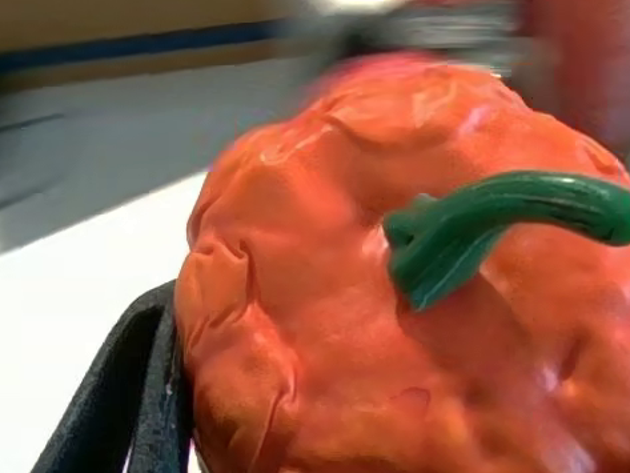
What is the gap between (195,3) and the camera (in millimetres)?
625

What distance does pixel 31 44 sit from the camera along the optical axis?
25.12 inches

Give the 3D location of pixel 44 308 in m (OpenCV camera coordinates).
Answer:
(-0.149, 0.040, 0.490)

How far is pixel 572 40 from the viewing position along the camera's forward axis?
39.9cm

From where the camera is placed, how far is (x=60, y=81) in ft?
2.161

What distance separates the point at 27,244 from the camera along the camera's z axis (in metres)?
0.531

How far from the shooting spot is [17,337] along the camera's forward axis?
0.474 m

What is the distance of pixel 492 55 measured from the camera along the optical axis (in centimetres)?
49.4

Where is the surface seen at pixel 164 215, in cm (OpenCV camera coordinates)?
(-9.0, -1.2, 53.7)

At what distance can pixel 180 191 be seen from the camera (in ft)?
1.818

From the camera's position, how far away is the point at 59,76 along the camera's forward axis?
657 mm
